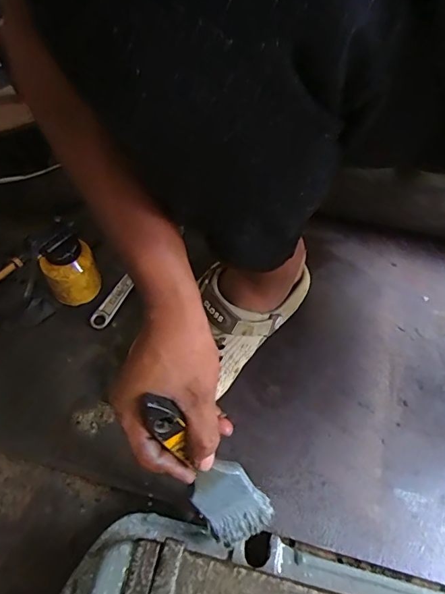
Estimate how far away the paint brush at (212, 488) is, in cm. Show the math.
Opposite edges: (153, 393), (247, 540)
Physical span across the view ≈ 13.2 cm
Span in pixels = √((247 - 153)² + (540 - 393)²) = 174 px
Focal length ≈ 430 px
Depth = focal length × physical span / span in pixels = 430 × 13.2 / 174 = 32.6 cm
